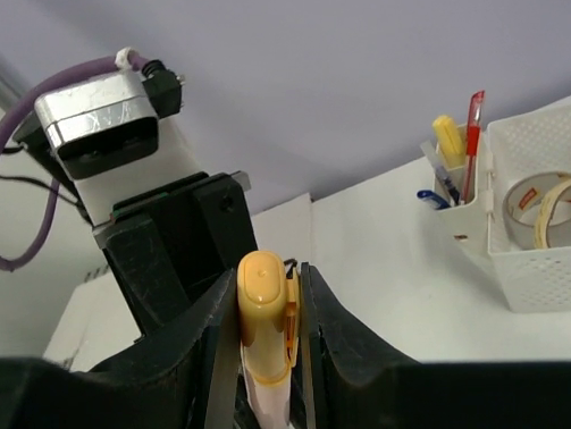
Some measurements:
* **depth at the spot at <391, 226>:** 64 centimeters
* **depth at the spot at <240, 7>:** 60 centimeters
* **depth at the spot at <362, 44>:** 63 centimeters
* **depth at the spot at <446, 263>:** 55 centimeters
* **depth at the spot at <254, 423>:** 19 centimeters
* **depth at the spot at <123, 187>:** 21 centimeters
